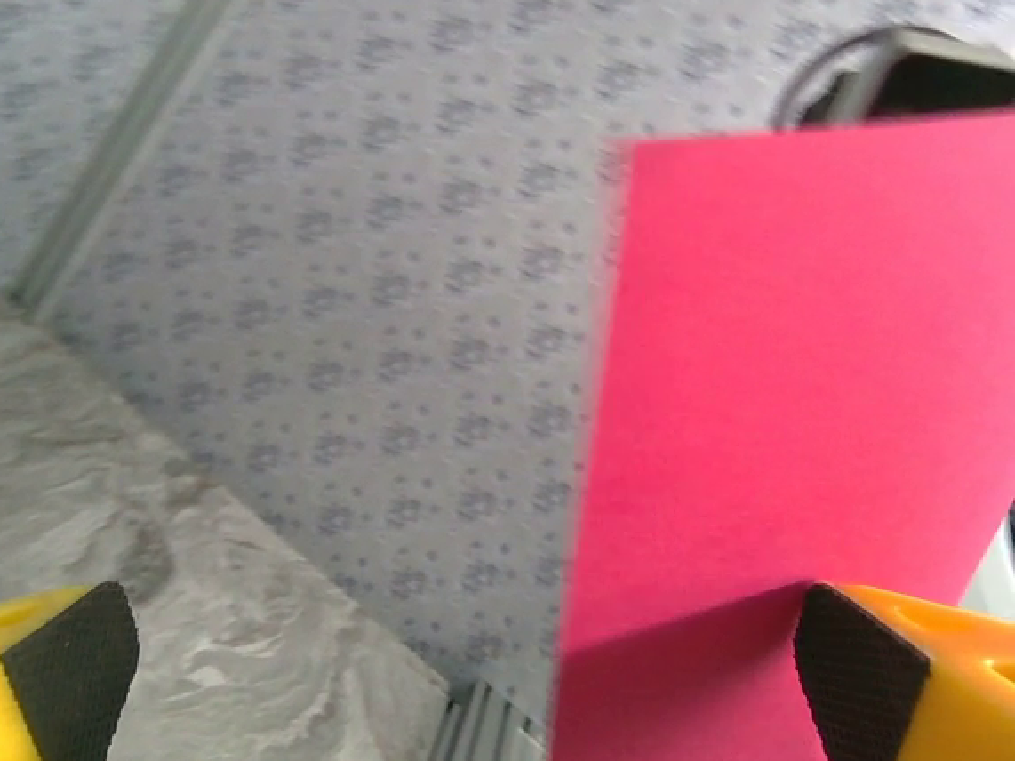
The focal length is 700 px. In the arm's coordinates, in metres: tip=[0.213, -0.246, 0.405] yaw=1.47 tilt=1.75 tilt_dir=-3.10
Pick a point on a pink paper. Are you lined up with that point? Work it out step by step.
Pink paper: at (807, 409)
Where the gripper would land if lowered straight down: (464, 624)
Error right in the image: about 0.014 m
Error up in the image: about -0.003 m
Image right, in the arm's axes = (cos(yaw), sin(yaw)) = (cos(1.47), sin(1.47)) = (0.101, 0.995)
Image up, in the arm's axes = (-sin(yaw), cos(yaw)) = (-0.995, 0.101)
Move = error right * image right + error up * image up = 0.014 * (0.101, 0.995) + (-0.003) * (-0.995, 0.101) = (0.004, 0.014) m
New position = tip + move = (0.213, -0.246) + (0.004, 0.014) = (0.217, -0.232) m
Distance to move = sqrt(0.004^2 + 0.014^2) = 0.015 m
Lined up (within 0.02 m)? 0.015 < 0.02, so yes
